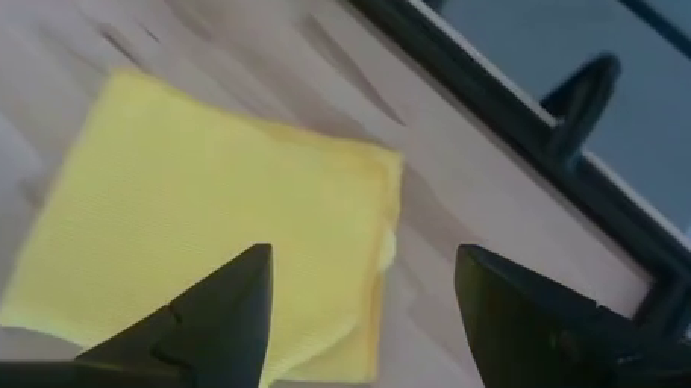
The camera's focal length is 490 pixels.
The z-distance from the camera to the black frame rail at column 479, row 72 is 33.7 centimeters.
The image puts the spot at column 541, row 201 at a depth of 33.8 centimeters.
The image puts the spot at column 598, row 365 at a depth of 6.3 centimeters.
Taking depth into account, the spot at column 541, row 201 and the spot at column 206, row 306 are 30.6 centimeters apart.
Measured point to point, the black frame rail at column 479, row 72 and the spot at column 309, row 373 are 22.2 centimeters apart.
